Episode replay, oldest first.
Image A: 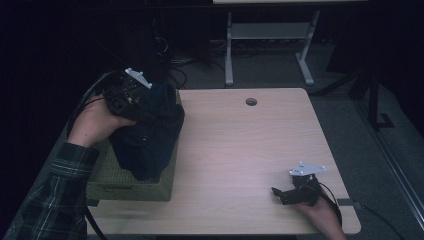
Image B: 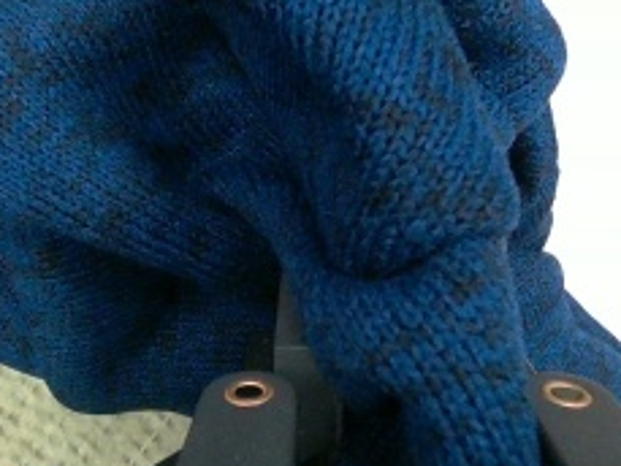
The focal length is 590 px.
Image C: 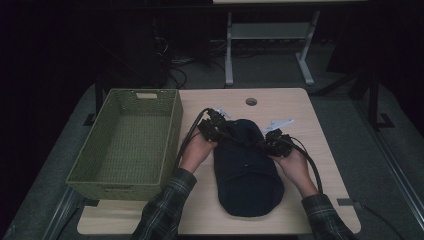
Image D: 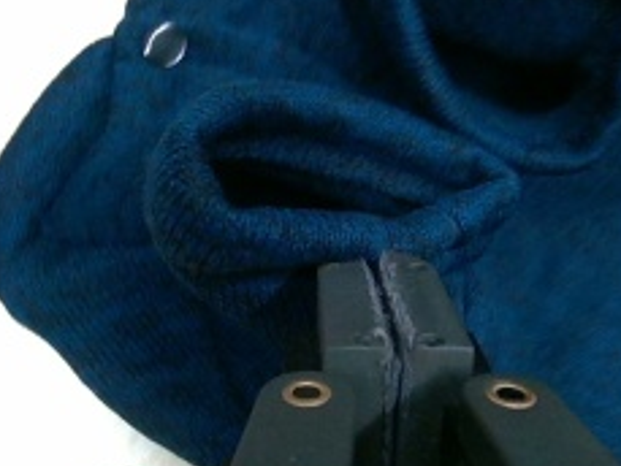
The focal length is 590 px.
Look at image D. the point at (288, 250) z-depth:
11.1 centimeters.
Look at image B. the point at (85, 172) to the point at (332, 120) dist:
4.2 centimeters.
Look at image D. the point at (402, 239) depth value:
12.2 centimeters.
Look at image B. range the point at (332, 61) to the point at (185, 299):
6.6 centimeters.
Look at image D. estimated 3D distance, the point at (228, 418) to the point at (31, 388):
6.3 centimeters.
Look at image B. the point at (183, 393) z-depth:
12.9 centimeters.
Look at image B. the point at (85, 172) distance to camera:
9.3 centimeters.
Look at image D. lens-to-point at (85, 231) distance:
15.2 centimeters.
